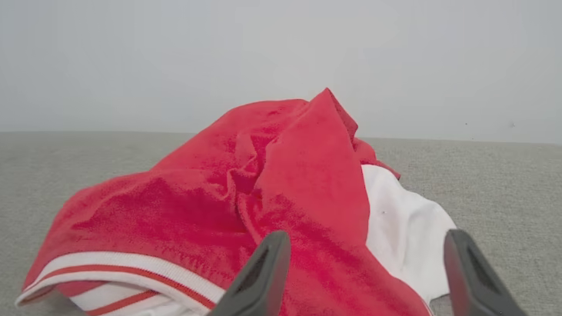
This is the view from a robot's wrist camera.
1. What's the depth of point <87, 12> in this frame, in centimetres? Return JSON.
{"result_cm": 56.4}
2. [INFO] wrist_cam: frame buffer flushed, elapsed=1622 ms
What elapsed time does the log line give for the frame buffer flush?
The log line gives an elapsed time of 1622 ms.
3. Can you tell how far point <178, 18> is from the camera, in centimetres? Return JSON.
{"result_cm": 53.9}
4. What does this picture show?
It shows a gripper's two dark fingers in front of a heap of red and white cloth on a grey surface.
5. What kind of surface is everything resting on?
A plain grey, speckled surface.
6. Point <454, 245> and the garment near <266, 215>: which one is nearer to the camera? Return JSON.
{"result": "point <454, 245>"}
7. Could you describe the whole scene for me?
A crumpled pile of red fabric with white and red striped trim lies on a grey surface, with a piece of white cloth poking out on the right. A plain pale wall is behind it. Two dark gripper fingers reach in from the bottom of the view.
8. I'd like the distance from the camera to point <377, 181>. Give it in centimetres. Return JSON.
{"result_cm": 21.9}
